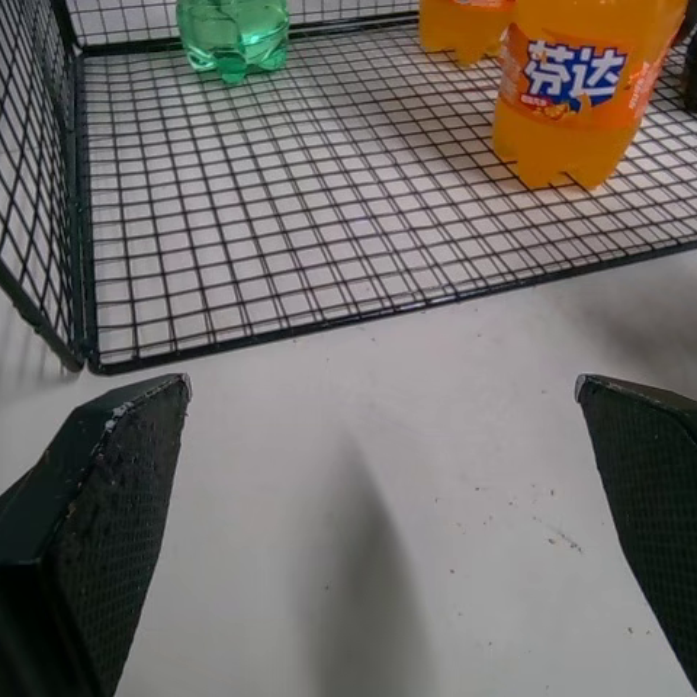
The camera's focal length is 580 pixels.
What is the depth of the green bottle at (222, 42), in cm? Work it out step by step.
Actual size ≈ 5.6 cm
Edge pixels: (183, 42), (286, 42)
Size in pixels = 286 - 183 = 103 px
Depth = focal length · actual size / size in pixels = 580 · 5.6 / 103 = 31.5 cm
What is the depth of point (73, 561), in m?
0.061
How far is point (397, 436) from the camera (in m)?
0.169
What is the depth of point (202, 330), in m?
0.197
